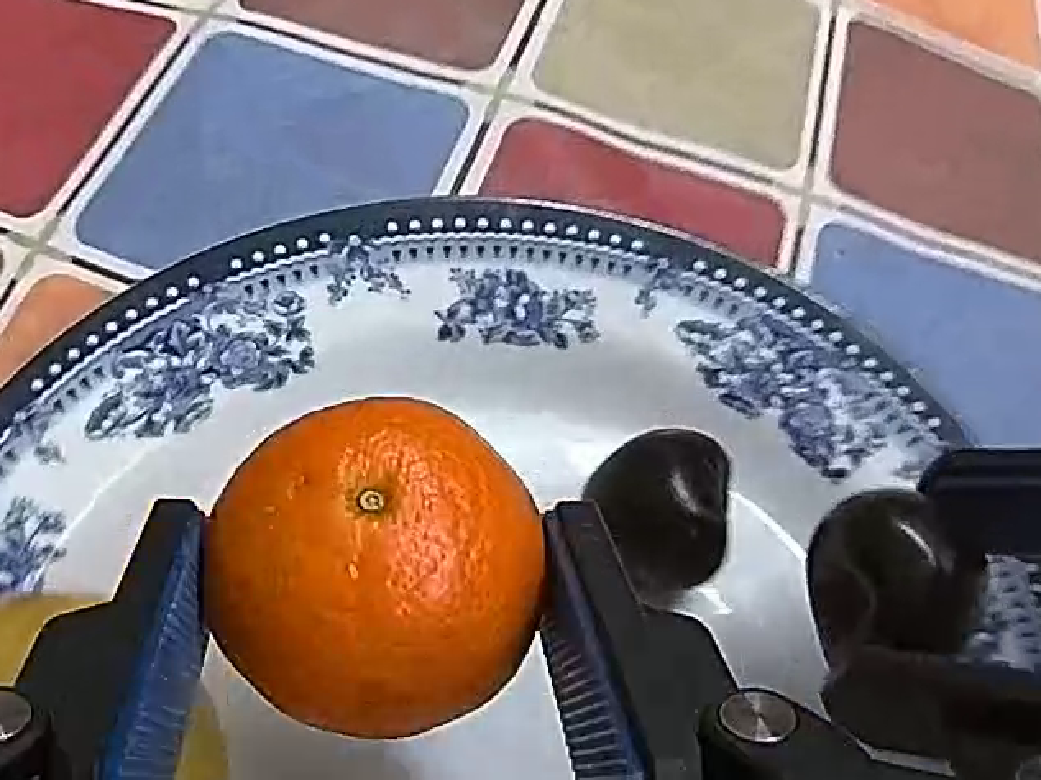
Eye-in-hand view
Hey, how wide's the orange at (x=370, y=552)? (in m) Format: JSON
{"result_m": 0.037}
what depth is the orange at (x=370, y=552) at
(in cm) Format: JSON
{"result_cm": 9.7}
